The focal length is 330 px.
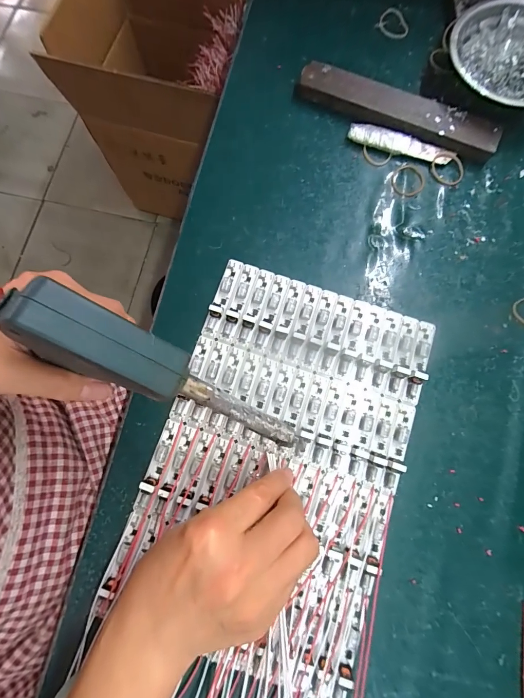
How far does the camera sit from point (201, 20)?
0.70 metres

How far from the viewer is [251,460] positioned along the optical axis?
0.869ft

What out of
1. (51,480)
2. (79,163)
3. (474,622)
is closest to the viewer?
(474,622)

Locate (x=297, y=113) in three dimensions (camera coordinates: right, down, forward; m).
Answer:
(0.035, -0.234, 0.324)

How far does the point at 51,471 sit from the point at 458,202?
0.46 m

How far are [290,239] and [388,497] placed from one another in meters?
0.24

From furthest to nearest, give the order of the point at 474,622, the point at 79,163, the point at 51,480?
the point at 79,163
the point at 51,480
the point at 474,622

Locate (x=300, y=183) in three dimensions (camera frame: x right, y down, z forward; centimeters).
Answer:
(3.7, -15.7, 31.1)

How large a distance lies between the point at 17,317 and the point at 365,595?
0.960ft

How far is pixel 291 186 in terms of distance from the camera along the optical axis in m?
0.31

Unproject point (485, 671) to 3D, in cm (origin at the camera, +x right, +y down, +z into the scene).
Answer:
(16.5, 23.9, 24.1)

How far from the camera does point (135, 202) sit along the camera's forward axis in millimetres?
1081

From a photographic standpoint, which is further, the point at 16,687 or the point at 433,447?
the point at 16,687

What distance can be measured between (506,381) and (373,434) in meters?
0.12

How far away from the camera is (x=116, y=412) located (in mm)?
375

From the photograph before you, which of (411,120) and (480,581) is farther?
(411,120)

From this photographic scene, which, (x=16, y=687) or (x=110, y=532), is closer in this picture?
(x=110, y=532)

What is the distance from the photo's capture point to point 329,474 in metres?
0.26

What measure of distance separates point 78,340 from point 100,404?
257 millimetres

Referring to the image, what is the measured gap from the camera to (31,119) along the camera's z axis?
4.206 feet

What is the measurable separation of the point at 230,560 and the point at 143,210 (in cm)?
116.2

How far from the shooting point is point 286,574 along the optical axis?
0.607 ft

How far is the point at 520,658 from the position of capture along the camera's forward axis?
0.799ft
